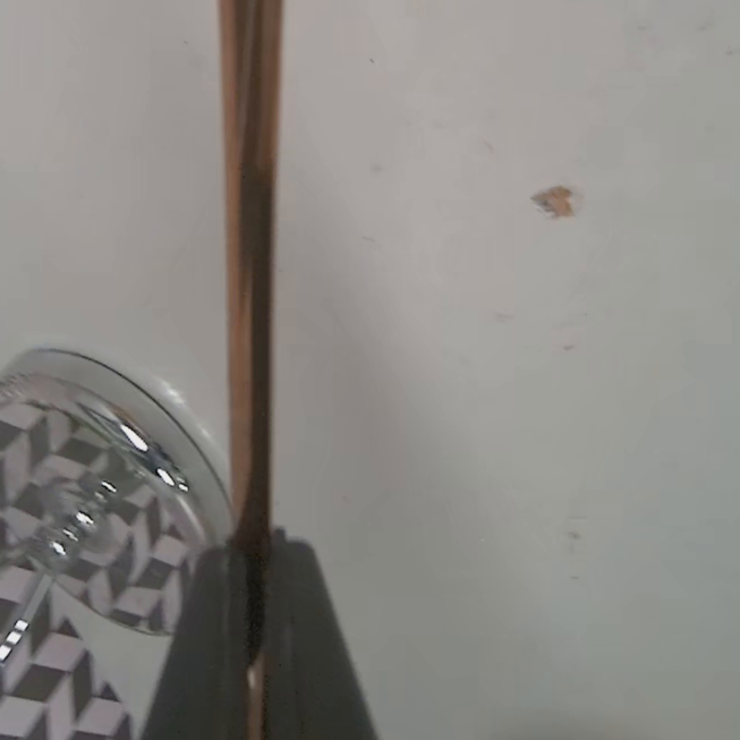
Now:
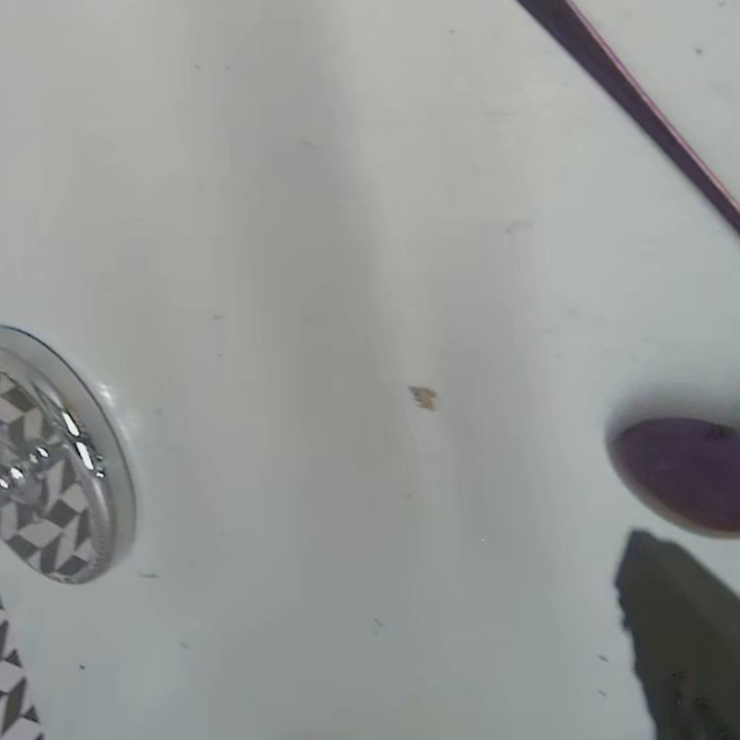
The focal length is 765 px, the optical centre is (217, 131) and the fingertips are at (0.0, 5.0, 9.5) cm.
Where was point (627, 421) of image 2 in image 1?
out of view
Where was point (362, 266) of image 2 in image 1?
[426, 65]
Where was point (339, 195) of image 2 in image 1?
out of view
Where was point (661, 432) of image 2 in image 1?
out of view
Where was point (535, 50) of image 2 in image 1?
out of view
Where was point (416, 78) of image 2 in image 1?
out of view
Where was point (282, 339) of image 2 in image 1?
[353, 216]
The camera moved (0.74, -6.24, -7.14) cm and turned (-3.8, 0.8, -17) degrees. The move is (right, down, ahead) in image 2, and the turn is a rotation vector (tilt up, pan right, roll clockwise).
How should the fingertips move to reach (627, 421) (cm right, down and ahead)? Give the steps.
In image 1: out of view, so can't triangulate
Depth by eye ~ 24.3 cm
Right of the camera ~ 12.9 cm
Down from the camera ~ 8.5 cm
From the fingertips = (right, down, depth) - fingertips = (12.9, 8.5, 24.3) - (0.0, 5.0, 9.5) = (12.9, 3.5, 14.8) cm
Is that point where the fingertips would close? no
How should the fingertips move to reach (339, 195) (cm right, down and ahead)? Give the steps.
In image 1: out of view, so can't triangulate
Depth by eye ~ 28.6 cm
Right of the camera ~ 4.5 cm
Down from the camera ~ 2.2 cm
From the fingertips = (right, down, depth) - fingertips = (4.5, 2.2, 28.6) - (0.0, 5.0, 9.5) = (4.5, -2.8, 19.1) cm
Is that point where the fingertips would close? no
